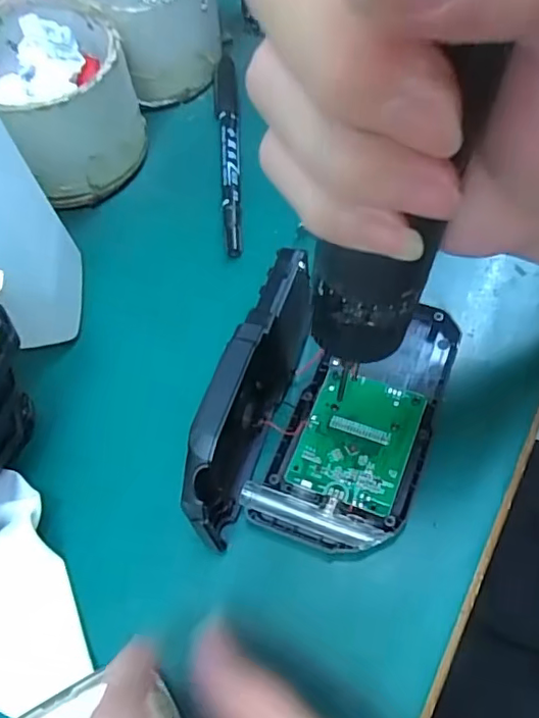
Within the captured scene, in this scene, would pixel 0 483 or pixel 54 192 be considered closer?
pixel 0 483

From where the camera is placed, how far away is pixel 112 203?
325 millimetres

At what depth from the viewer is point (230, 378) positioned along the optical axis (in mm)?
199

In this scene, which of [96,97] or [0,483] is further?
[96,97]

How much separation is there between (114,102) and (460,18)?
0.236m

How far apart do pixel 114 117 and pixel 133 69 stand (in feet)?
0.173

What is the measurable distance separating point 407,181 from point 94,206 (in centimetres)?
23.2

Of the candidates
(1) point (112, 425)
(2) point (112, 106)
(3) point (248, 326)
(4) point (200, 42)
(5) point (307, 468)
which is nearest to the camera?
(3) point (248, 326)

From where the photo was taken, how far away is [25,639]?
21.8 cm

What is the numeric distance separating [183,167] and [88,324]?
0.114 meters

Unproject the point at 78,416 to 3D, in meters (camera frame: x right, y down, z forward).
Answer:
(-0.085, 0.026, 0.264)

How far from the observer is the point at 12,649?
0.711 feet

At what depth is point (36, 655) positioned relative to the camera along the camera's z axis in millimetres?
215

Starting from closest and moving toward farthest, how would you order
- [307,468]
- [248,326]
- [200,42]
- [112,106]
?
1. [248,326]
2. [307,468]
3. [112,106]
4. [200,42]

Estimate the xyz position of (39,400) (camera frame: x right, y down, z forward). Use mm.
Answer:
(-103, 19, 267)

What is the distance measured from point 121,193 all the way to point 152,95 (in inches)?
2.51

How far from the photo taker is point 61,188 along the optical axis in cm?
31.0

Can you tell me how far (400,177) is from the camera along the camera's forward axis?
0.127 meters

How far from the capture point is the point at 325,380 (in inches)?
9.72

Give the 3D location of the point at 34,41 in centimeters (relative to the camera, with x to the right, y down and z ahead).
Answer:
(-11.4, -15.3, 30.5)

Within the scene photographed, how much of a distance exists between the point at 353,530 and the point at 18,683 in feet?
0.443

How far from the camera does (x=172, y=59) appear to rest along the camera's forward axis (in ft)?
1.100

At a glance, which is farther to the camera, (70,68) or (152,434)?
(70,68)
